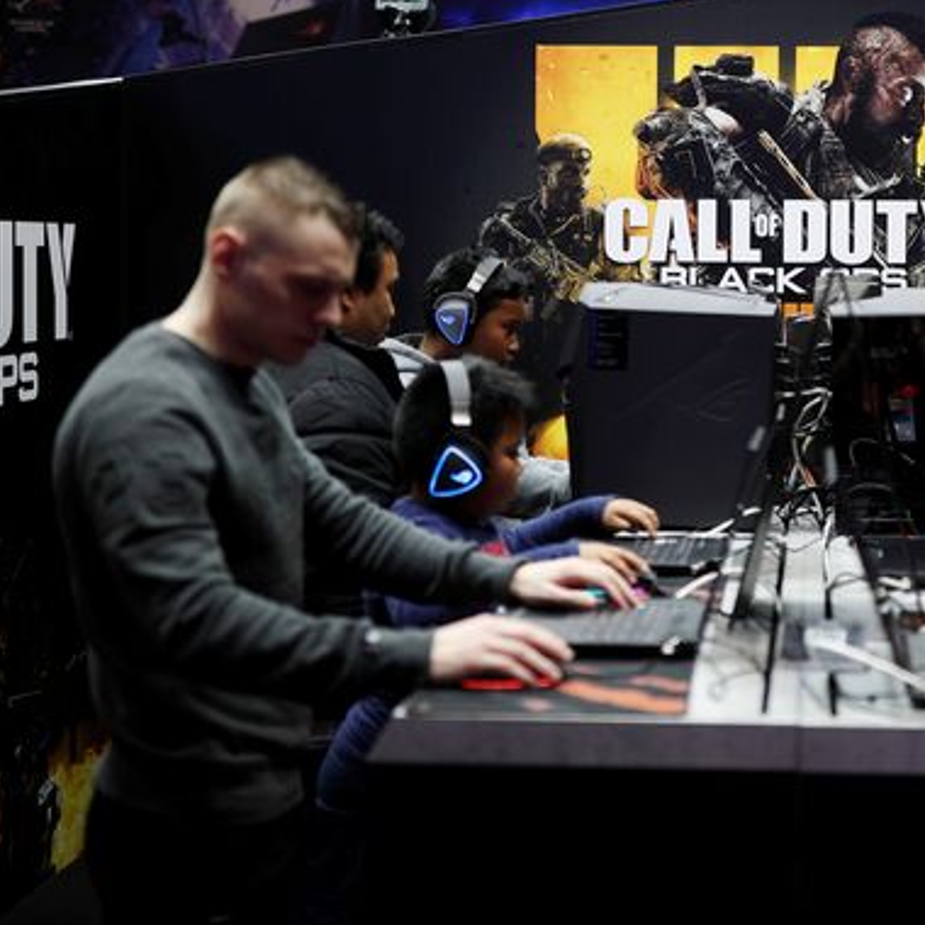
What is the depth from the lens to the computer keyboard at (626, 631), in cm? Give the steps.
Opposite edges: (522, 613), (708, 613)
Physical size across the view ≈ 23.8 cm
Size in the image = 708 - 522 = 186 px
Focal length ≈ 1720 px
Depth = focal length * physical size / size in the image = 1720 * 23.8 / 186 = 220.1 cm
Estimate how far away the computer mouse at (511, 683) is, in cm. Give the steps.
Opposite edges: (458, 685), (563, 681)
Physical size across the view ≈ 12.2 cm
Size in the image = sqrt((563 - 458)^2 + (685 - 681)^2) = 105 px
Depth = focal length * physical size / size in the image = 1720 * 12.2 / 105 = 199.8 cm
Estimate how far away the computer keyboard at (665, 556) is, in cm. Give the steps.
Opposite edges: (614, 543), (730, 543)
Physical size across the view ≈ 19.0 cm
Size in the image = 730 - 614 = 116 px
Depth = focal length * physical size / size in the image = 1720 * 19.0 / 116 = 281.7 cm
